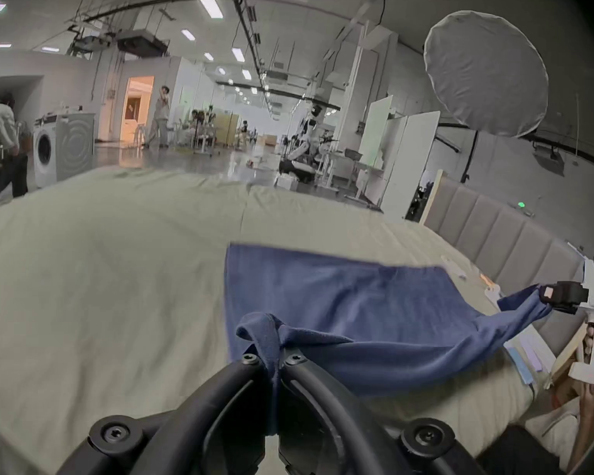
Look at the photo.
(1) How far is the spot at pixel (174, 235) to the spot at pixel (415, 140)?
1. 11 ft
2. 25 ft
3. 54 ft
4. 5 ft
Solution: 1
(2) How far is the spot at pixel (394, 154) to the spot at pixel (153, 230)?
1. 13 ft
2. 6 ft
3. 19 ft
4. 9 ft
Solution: 1
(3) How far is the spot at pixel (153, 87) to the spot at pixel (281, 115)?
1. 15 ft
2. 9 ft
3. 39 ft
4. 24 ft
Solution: 1
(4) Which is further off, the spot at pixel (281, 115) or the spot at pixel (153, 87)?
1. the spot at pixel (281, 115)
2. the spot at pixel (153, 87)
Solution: 1
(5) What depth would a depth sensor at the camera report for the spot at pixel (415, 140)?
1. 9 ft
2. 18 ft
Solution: 1
